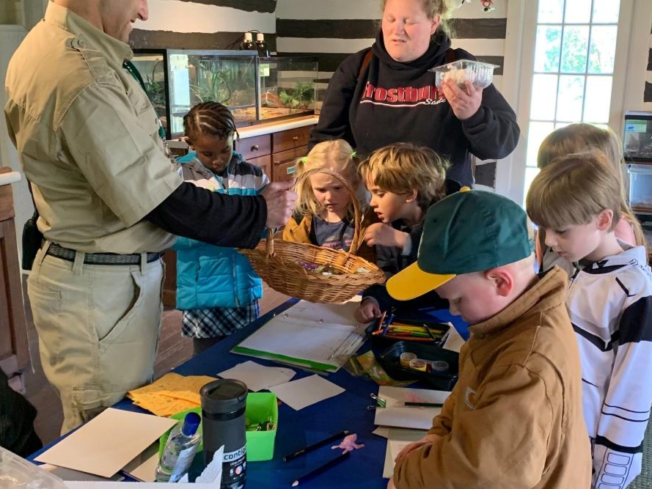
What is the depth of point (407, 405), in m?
1.366
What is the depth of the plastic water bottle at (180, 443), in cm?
110.3
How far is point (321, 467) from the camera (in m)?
1.178
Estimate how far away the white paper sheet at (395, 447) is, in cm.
125.8
